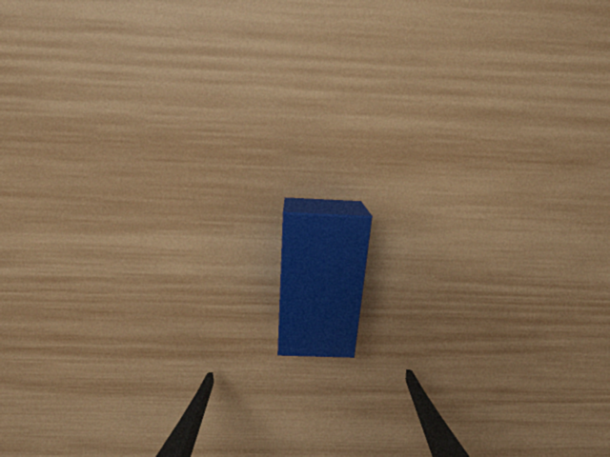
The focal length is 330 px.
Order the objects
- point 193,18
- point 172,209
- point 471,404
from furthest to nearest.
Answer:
point 471,404
point 172,209
point 193,18

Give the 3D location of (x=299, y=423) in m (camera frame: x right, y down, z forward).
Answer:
(-0.003, 0.098, 0.169)

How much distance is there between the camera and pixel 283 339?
12.6cm

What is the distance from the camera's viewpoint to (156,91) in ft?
0.384

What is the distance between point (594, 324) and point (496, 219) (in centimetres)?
7.5

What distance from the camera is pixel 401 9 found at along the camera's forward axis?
0.111 meters

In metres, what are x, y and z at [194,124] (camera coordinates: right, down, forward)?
(-0.040, -0.038, 0.121)

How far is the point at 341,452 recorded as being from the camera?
17.6cm

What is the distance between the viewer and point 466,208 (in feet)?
0.440

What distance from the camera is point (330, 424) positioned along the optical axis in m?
0.169

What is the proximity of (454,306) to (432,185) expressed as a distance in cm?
5.7

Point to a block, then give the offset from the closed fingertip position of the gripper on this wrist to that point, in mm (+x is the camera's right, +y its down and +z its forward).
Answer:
(322, 276), offset (4, -49, -33)

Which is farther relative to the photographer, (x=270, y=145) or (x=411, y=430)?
(x=411, y=430)

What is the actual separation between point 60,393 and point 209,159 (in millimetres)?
135

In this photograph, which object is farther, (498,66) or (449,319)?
(449,319)

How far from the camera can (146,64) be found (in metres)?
0.114

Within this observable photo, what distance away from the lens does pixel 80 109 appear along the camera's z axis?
4.66 inches

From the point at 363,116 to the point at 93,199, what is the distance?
107 mm
